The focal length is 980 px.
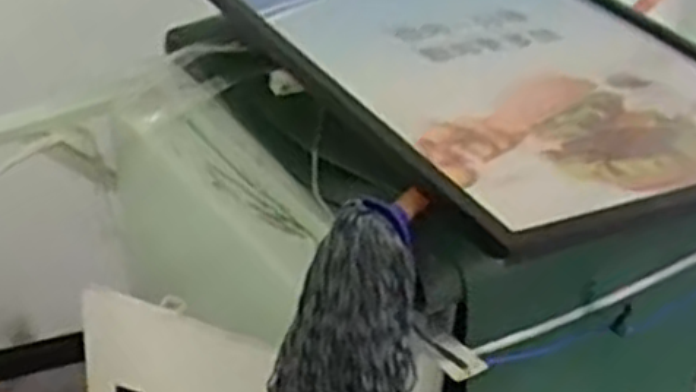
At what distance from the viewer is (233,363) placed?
0.967 meters

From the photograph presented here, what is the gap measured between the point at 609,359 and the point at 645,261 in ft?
0.409

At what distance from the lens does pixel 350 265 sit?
2.728 feet

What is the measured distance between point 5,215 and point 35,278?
146 millimetres

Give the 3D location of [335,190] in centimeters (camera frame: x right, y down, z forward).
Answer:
(-1.3, -0.5, 101.8)

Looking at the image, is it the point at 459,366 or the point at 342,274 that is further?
the point at 459,366

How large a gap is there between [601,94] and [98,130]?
2.043 feet

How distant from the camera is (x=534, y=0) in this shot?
4.175 ft

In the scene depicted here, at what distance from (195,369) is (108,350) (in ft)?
0.355

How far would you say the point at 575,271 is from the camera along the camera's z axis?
1032 mm

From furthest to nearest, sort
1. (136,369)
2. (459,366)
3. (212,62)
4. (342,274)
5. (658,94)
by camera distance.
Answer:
(212,62)
(658,94)
(136,369)
(459,366)
(342,274)

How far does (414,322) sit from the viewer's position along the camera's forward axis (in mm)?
916

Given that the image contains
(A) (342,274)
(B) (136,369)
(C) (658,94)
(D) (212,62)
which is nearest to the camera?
(A) (342,274)

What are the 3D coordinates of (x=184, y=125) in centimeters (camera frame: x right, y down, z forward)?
(-20.2, -8.8, 120.7)

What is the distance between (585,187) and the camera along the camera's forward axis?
0.984m

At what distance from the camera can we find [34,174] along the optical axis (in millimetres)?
1728

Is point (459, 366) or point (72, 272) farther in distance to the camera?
point (72, 272)

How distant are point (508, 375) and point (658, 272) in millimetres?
196

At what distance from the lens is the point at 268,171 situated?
110.5 cm

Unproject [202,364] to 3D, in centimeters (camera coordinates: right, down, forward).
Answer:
(-14.8, 17.2, 98.2)

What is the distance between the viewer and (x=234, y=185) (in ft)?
3.614

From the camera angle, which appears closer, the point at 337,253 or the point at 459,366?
the point at 337,253

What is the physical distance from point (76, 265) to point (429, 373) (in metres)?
1.068
